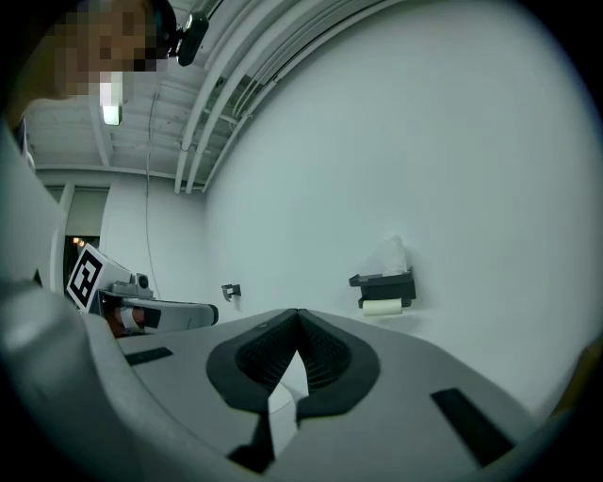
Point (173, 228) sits 6 ft from the camera.
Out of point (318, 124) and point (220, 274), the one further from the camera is point (220, 274).
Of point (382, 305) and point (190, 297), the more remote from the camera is point (190, 297).
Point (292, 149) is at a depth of 2 ft.
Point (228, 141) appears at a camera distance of 4 ft.
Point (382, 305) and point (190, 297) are 7 ft apart.
